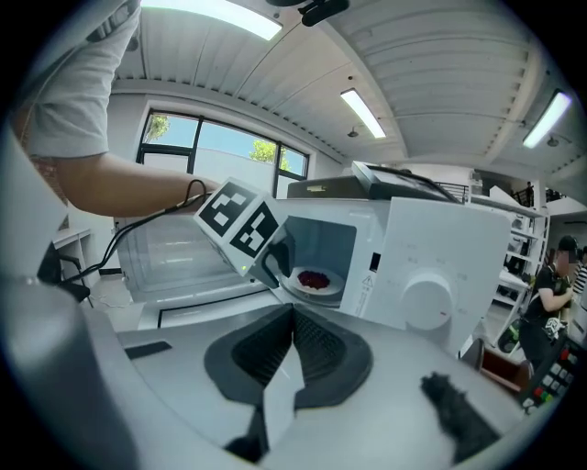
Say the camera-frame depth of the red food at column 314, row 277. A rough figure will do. Around 0.4 m.
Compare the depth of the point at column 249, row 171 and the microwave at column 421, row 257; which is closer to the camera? The microwave at column 421, row 257 is closer.
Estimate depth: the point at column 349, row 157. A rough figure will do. That's 3.2 m.
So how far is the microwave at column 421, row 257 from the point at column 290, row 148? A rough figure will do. It's about 3.3 m.
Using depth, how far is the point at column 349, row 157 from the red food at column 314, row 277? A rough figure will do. 3.9 m or so.
